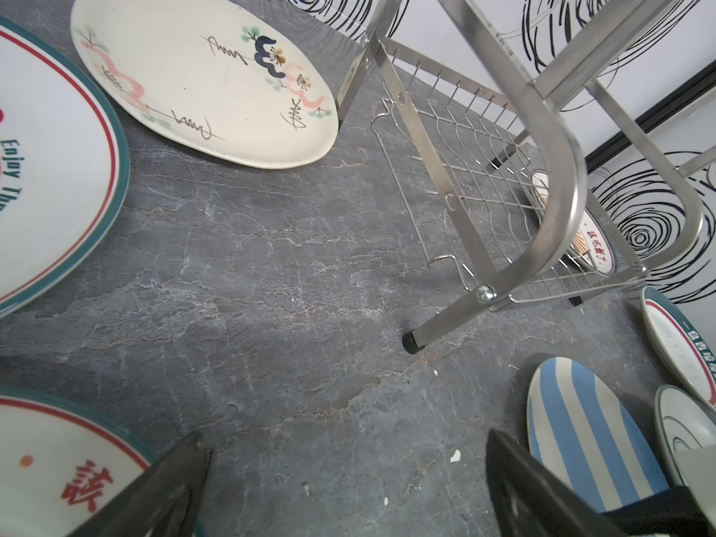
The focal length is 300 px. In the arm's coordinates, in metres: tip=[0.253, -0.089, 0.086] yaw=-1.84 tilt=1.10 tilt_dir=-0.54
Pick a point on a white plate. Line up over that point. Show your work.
White plate: pixel (194, 66)
Going straight down, the gripper lands at: (270, 460)
Gap right in the image ~ -0.103 m
Gap up in the image ~ 0.264 m
Image right, in the arm's axes = (cos(yaw), sin(yaw)) = (cos(-1.84), sin(-1.84)) = (-0.266, -0.964)
Image up, in the arm's axes = (-sin(yaw), cos(yaw)) = (0.964, -0.266)
Move = gap right * image right + gap up * image up = -0.103 * (-0.266, -0.964) + 0.264 * (0.964, -0.266) = (0.282, 0.029) m
Goal = tip + move = (0.253, -0.089) + (0.282, 0.029) = (0.535, -0.060) m
Length of the move = sqrt(0.282**2 + 0.029**2) = 0.283 m
Lined up already (within 0.02 m)? 0.283 >= 0.02, so no
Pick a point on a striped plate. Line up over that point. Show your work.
Striped plate: pixel (588, 442)
Going straight down, the gripper lands at: (270, 460)
Gap right in the image ~ 0.306 m
Gap up in the image ~ 0.017 m
Image right, in the arm's axes = (cos(yaw), sin(yaw)) = (cos(-1.84), sin(-1.84)) = (-0.266, -0.964)
Image up, in the arm's axes = (-sin(yaw), cos(yaw)) = (0.964, -0.266)
Move = gap right * image right + gap up * image up = 0.306 * (-0.266, -0.964) + 0.017 * (0.964, -0.266) = (-0.065, -0.300) m
Goal = tip + move = (0.253, -0.089) + (-0.065, -0.300) = (0.188, -0.389) m
Length of the move = sqrt((-0.065)**2 + (-0.300)**2) = 0.307 m
Lined up already (within 0.02 m)? 0.307 >= 0.02, so no
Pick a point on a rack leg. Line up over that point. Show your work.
Rack leg: pixel (468, 306)
Going straight down, the gripper lands at: (270, 460)
Gap right in the image ~ 0.093 m
Gap up in the image ~ 0.074 m
Image right, in the arm's axes = (cos(yaw), sin(yaw)) = (cos(-1.84), sin(-1.84)) = (-0.266, -0.964)
Image up, in the arm's axes = (-sin(yaw), cos(yaw)) = (0.964, -0.266)
Move = gap right * image right + gap up * image up = 0.093 * (-0.266, -0.964) + 0.074 * (0.964, -0.266) = (0.047, -0.109) m
Goal = tip + move = (0.253, -0.089) + (0.047, -0.109) = (0.300, -0.198) m
Length of the move = sqrt(0.047**2 + (-0.109)**2) = 0.119 m
Lined up already (within 0.02 m)? 0.119 >= 0.02, so no
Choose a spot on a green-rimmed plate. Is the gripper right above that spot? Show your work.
Green-rimmed plate: pixel (27, 461)
Going straight down, the gripper lands at: (270, 460)
Gap right in the image ~ -0.094 m
Gap up in the image ~ -0.002 m
Image right, in the arm's axes = (cos(yaw), sin(yaw)) = (cos(-1.84), sin(-1.84)) = (-0.266, -0.964)
Image up, in the arm's axes = (-sin(yaw), cos(yaw)) = (0.964, -0.266)
Move = gap right * image right + gap up * image up = -0.094 * (-0.266, -0.964) + (-0.002) * (0.964, -0.266) = (0.023, 0.091) m
Goal = tip + move = (0.253, -0.089) + (0.023, 0.091) = (0.276, 0.002) m
Length of the move = sqrt(0.023**2 + 0.091**2) = 0.094 m
Lined up (within 0.02 m)? 0.094 >= 0.02, so no
